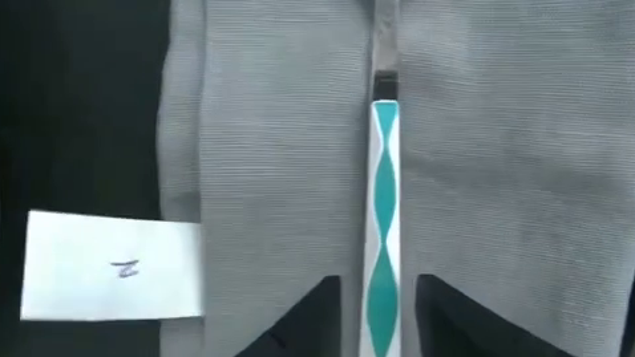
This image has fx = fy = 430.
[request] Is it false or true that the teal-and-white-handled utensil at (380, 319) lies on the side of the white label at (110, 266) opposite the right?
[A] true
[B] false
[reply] B
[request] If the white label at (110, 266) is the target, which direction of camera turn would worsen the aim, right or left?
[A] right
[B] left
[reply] A
